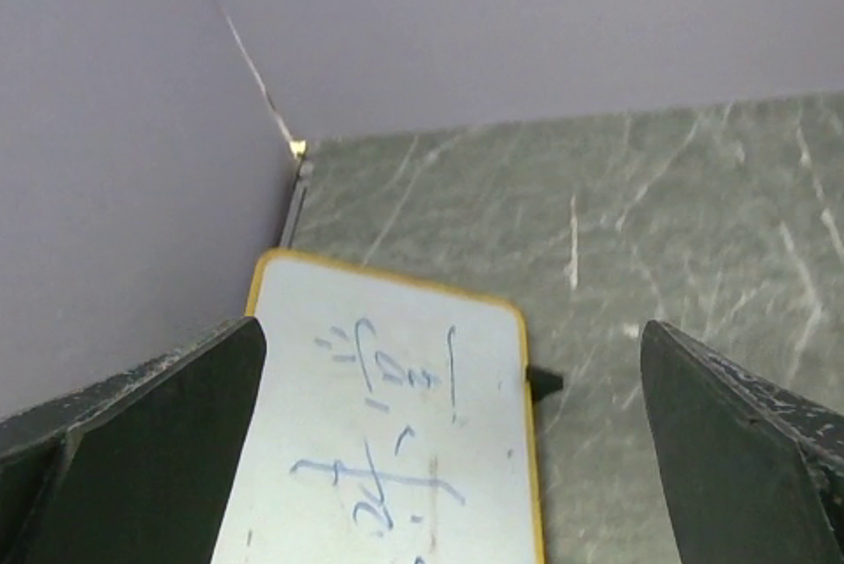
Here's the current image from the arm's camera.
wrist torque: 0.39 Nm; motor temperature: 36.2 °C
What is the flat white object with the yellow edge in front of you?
It is a whiteboard with blue marker writing on it.

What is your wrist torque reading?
My wrist torque reads 0.39 Nm.

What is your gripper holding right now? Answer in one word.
Nothing

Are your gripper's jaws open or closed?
Open

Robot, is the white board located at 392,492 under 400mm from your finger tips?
Yes

